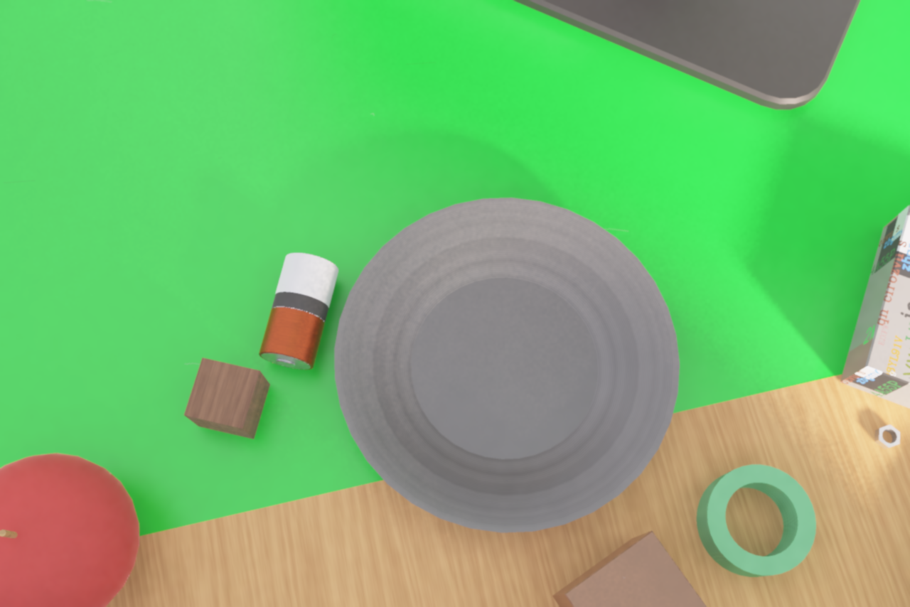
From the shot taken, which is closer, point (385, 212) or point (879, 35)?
point (385, 212)

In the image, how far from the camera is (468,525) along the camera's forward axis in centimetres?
41.5

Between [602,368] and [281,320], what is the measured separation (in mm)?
153

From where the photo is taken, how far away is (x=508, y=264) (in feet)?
1.537

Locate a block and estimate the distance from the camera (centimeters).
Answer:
(227, 398), 42.6 centimeters

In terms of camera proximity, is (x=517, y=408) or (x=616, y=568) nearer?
(x=616, y=568)

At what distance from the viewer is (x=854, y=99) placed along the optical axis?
1.665 feet

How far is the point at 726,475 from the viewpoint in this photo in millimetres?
426

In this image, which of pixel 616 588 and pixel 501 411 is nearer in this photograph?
pixel 616 588

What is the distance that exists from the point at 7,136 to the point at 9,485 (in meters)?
0.204

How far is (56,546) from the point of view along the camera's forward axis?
14.52 inches

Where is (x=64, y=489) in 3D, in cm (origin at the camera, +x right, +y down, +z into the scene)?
(-15.5, 7.4, 37.9)

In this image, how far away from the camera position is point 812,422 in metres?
0.453

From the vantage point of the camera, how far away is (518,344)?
0.459 metres

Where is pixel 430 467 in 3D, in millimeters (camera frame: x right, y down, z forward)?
(-11, 74, 432)

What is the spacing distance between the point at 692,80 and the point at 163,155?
0.280 metres

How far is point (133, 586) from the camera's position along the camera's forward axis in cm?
42.6

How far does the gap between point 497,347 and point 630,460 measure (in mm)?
82
